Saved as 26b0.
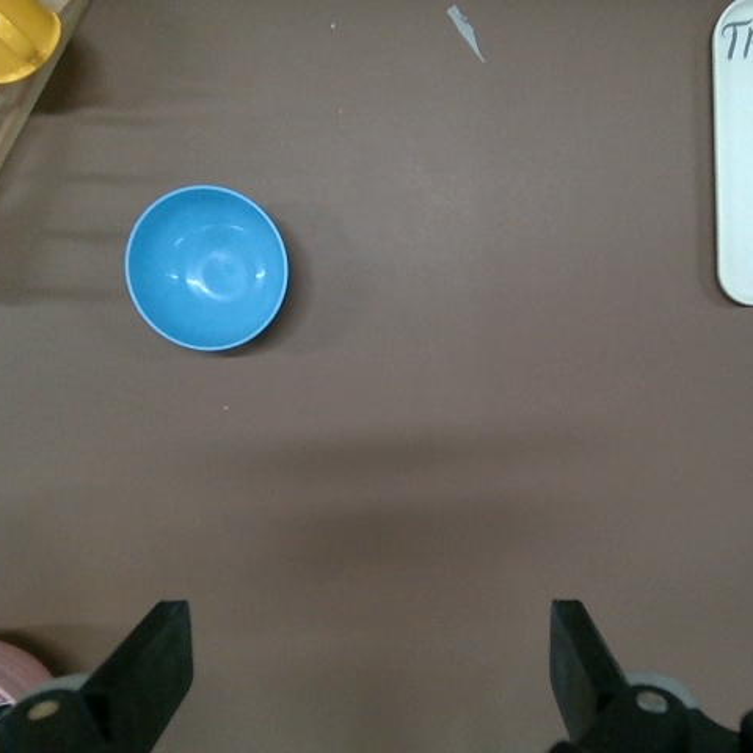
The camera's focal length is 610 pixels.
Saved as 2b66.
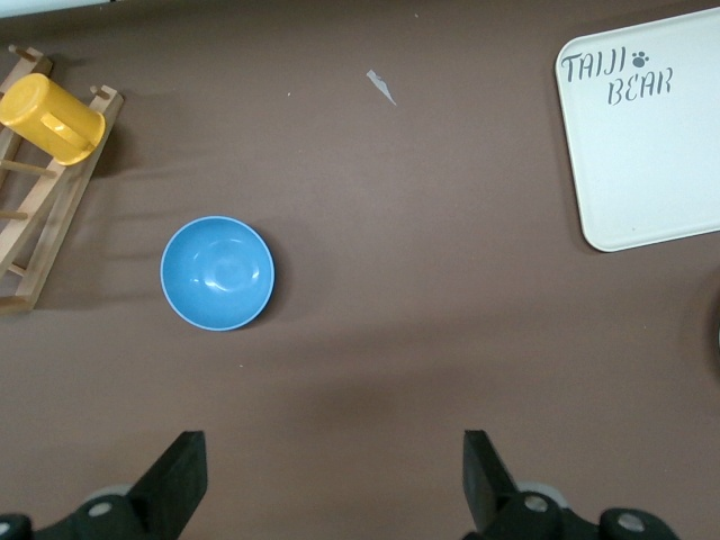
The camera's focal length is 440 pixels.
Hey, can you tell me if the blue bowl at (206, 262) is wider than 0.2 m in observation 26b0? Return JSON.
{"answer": false}
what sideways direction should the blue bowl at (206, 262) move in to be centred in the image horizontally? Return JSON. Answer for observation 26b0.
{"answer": "right"}
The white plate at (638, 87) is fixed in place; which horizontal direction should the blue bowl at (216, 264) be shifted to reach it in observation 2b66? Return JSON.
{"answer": "right"}
